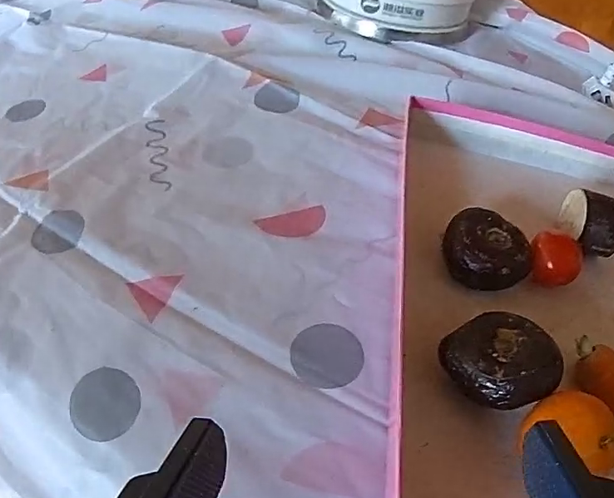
### Do you think the spot at pixel (594, 392) or the spot at pixel (144, 201) is closer to the camera?
the spot at pixel (594, 392)

### The spot at pixel (550, 204) — depth?
11.5 inches

### Looking at this photo, what's the depth of the spot at pixel (446, 458)?
7.1 inches

### At what distance from the camera does the spot at pixel (252, 198) appear?
10.8 inches

### Checking: how far is the spot at pixel (252, 198) from the spot at pixel (550, 204)?
7.1 inches

### Find the distance between the spot at pixel (239, 469) and the camera.
6.9 inches

